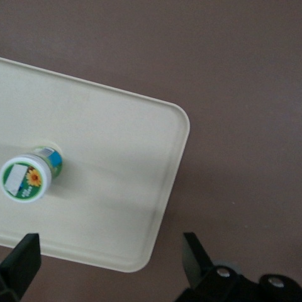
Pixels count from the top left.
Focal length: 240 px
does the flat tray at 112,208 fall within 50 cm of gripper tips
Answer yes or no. Yes.
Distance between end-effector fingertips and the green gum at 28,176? 15 cm.
